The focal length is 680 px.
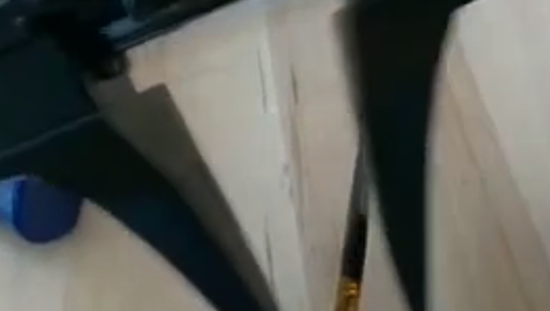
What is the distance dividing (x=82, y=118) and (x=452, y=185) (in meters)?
0.135

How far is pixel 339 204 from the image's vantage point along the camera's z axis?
0.760 ft

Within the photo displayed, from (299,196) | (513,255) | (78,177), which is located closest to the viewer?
(78,177)

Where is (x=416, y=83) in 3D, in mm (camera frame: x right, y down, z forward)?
(27, -13, 132)

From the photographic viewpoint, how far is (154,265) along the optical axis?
23.9 cm

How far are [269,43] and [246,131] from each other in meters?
0.043

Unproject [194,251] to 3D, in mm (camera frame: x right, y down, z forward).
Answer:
(-17, 21, 144)

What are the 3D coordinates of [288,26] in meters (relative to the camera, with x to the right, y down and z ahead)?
(0.006, -0.051, 0.284)

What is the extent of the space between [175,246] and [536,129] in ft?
0.455

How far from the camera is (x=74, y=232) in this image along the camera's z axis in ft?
0.846

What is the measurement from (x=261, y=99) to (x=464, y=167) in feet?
0.274

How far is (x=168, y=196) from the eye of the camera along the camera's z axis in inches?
5.51

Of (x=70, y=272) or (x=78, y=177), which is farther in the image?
(x=70, y=272)

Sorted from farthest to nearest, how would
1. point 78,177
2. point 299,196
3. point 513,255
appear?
point 299,196 → point 513,255 → point 78,177

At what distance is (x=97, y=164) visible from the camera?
0.132 m

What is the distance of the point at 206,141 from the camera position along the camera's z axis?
0.865 ft

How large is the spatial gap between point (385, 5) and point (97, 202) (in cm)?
6.7

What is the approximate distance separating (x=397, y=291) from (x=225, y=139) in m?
0.091

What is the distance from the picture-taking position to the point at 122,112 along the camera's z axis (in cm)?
13.9

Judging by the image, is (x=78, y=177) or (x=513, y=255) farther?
(x=513, y=255)

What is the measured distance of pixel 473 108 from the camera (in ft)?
0.782

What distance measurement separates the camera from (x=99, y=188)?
0.136 metres
